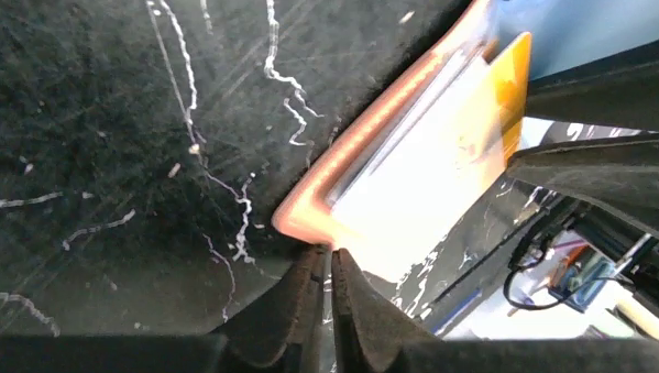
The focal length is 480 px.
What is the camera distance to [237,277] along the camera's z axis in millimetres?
129

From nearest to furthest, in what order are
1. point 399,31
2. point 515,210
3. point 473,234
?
1. point 399,31
2. point 473,234
3. point 515,210

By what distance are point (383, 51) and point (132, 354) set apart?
0.090 meters

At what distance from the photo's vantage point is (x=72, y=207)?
79 mm

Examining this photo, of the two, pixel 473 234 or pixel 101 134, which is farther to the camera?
pixel 473 234

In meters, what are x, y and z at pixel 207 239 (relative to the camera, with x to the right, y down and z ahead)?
(-0.028, 0.012, 0.109)

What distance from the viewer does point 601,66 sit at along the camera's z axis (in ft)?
0.443

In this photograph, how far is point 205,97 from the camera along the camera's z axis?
82mm

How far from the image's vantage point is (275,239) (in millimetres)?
129

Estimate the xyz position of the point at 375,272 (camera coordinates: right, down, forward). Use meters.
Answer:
(0.018, 0.032, 0.179)

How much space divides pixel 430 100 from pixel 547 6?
4.6cm

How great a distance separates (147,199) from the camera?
89 millimetres

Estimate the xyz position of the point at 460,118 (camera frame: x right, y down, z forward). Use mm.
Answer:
(36, -19, 130)

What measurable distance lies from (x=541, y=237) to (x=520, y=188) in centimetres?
17.0

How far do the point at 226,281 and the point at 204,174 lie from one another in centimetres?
4.2

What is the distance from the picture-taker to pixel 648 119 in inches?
5.92

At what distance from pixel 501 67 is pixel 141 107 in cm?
9.2

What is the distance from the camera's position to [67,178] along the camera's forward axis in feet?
0.244

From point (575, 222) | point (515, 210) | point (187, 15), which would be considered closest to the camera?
point (187, 15)

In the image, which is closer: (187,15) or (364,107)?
(187,15)

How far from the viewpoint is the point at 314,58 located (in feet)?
0.309

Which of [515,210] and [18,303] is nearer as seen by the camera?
[18,303]

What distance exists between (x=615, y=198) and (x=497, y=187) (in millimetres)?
101
